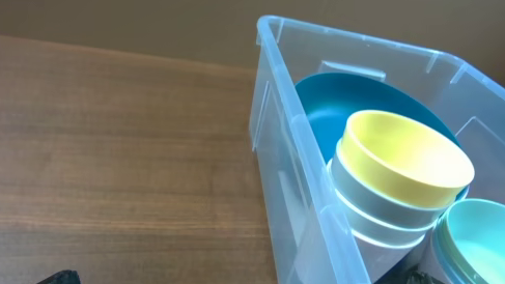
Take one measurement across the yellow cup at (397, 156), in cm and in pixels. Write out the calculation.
Physical size ≈ 7.1 cm
Endpoints: (345, 130), (462, 188)
Size in pixels = √((462 − 345)² + (188 − 130)²) = 131 px
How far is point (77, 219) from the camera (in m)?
0.285
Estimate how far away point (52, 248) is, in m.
0.260
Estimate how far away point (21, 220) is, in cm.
27.3
